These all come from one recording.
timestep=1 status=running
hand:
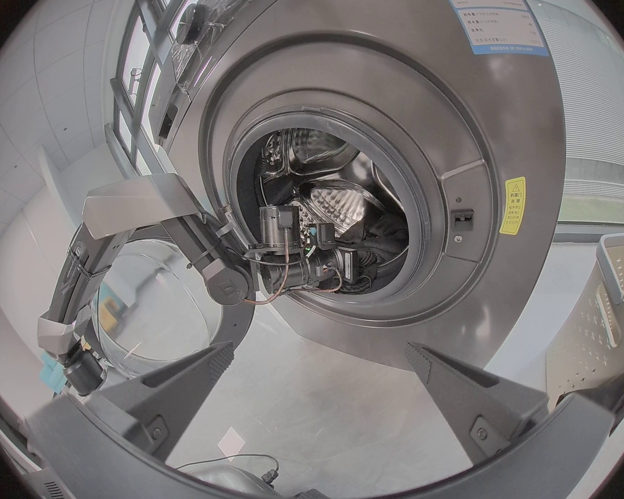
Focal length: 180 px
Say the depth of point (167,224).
18.5 centimetres
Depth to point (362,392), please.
42.3 centimetres
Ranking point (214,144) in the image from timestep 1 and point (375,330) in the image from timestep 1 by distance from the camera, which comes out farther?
point (375,330) in the image from timestep 1
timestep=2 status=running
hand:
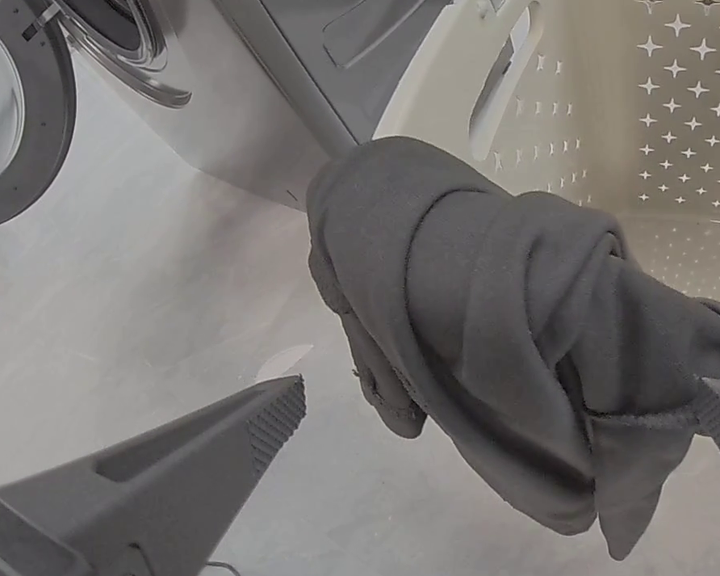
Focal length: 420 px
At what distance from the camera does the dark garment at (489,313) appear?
8.7 centimetres
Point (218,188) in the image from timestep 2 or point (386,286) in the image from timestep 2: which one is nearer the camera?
point (386,286) in the image from timestep 2
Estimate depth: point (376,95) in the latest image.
39.4 centimetres
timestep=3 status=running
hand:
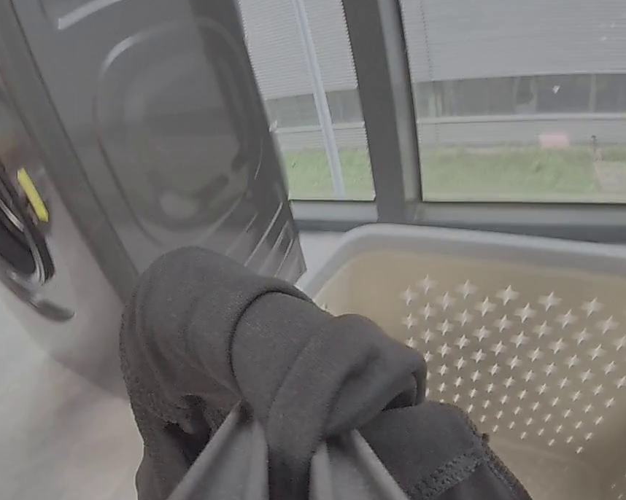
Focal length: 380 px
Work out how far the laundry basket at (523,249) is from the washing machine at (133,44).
44.5 centimetres
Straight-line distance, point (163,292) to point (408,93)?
72.5 centimetres
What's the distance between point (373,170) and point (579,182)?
47.1 centimetres
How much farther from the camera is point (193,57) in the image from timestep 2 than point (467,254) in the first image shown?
20.4 centimetres
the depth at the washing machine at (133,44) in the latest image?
33.9 centimetres
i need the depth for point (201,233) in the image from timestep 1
20.9 centimetres
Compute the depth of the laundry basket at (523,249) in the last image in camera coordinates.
33.2 centimetres
